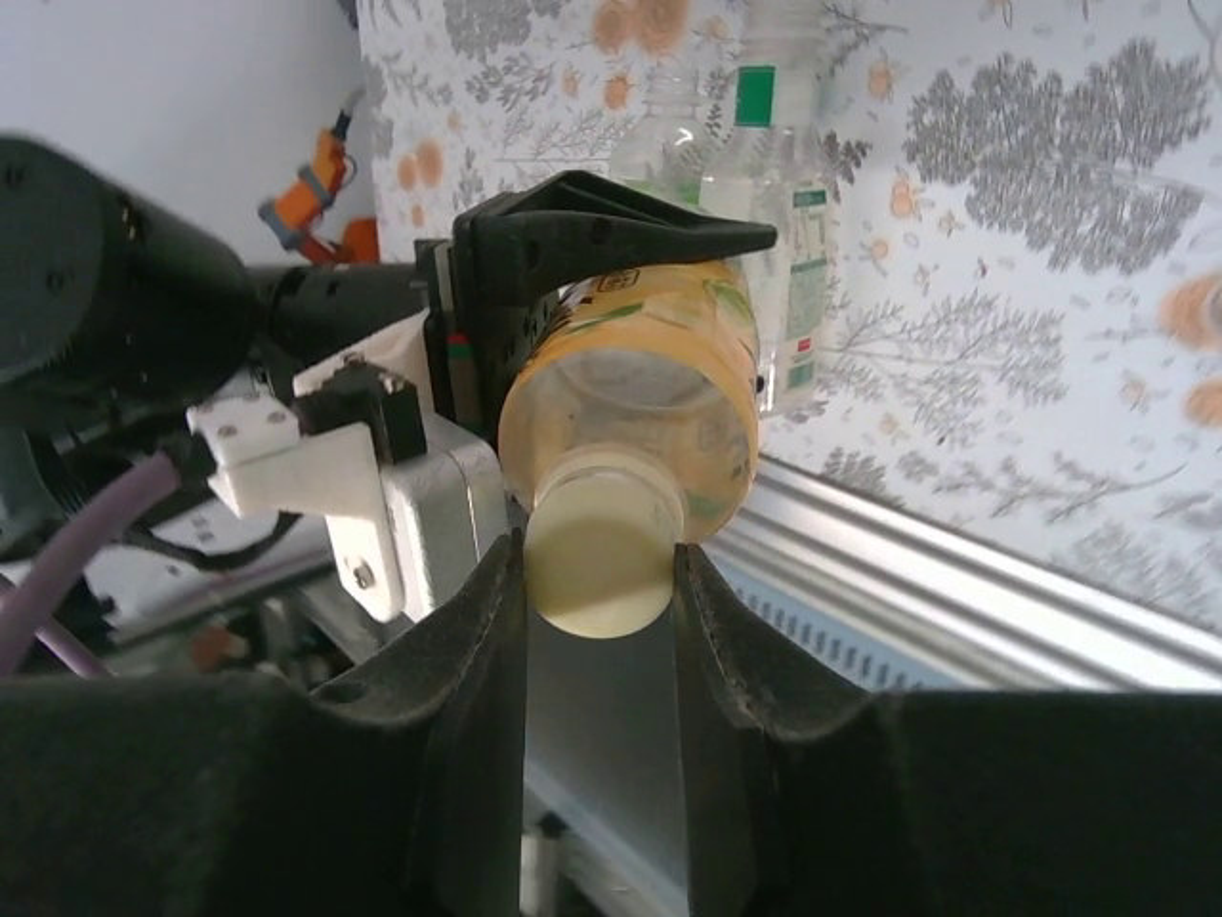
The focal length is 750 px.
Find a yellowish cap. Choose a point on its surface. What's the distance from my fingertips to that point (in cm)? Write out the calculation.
Where the fingertips would meet: pixel (605, 552), depth ≈ 14.9 cm
Yellowish cap: pixel (604, 530), depth ≈ 14.0 cm
Forward = object depth - fingertip depth = 14.0 - 14.9 = -0.9 cm
Right of the fingertips ≈ 0.0 cm
Down from the fingertips ≈ -0.5 cm
Distance = sqrt(forward^2 + right^2 + down^2) = sqrt((-0.9)^2 + 0.0^2 + (-0.5)^2) = 1.0 cm
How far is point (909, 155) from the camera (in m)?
0.370
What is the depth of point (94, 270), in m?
0.182
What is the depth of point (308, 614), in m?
1.232
